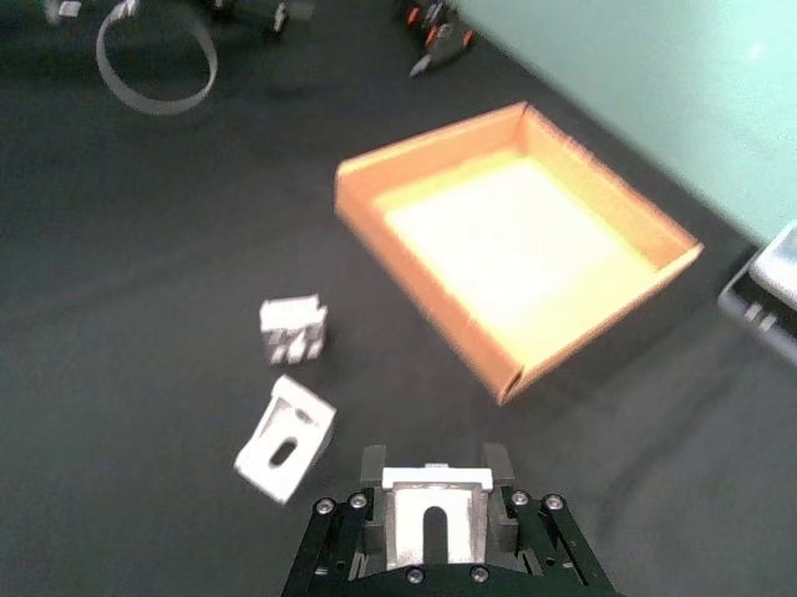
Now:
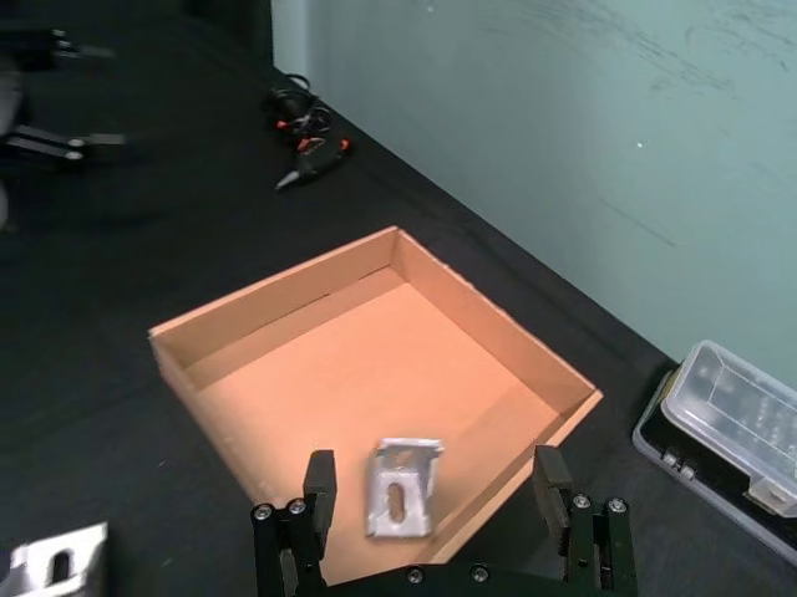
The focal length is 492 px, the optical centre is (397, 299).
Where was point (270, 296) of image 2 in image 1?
[423, 153]
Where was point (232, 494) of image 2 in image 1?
[402, 293]
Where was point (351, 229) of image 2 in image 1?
[476, 112]
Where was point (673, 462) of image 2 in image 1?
[752, 317]
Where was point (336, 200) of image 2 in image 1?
[462, 87]
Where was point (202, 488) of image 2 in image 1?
[379, 286]
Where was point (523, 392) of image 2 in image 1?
[626, 253]
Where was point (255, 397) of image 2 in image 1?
[412, 231]
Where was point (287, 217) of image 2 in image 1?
[420, 98]
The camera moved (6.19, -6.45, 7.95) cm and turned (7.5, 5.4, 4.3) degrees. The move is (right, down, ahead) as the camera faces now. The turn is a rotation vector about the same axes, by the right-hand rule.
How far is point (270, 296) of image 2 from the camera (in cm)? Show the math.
Match in image 1: (423, 153)
Lens distortion: small
With the camera's turn undone = (423, 153) rotated by (-7.5, -5.4, -4.3) degrees = (368, 221)
Shift in x = 368 - 270 = 98 px
Pixels from centre = 368 - 397 = -29 px
Depth = (focal length * move right - pixels from centre * move ahead) / shift = (492 * 6.19 - (-29) * 7.95) / 98 = (3045.48 - (-230.55)) / 98 = 3276.03 / 98 = 33.4 cm
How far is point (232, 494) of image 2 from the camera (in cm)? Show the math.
Match in image 1: (402, 293)
Lens distortion: small
With the camera's turn undone = (402, 293) rotated by (-7.5, -5.4, -4.3) degrees = (357, 359)
Shift in y = 359 - 494 = -135 px
Pixels from centre = 359 - 299 = 60 px
Depth = (focal length * move down - pixels from centre * move ahead) / shift = (492 * (-6.45) - 60 * 7.95) / (-135) = (-3173.4 - 477) / (-135) = -3650.4 / (-135) = 27.0 cm
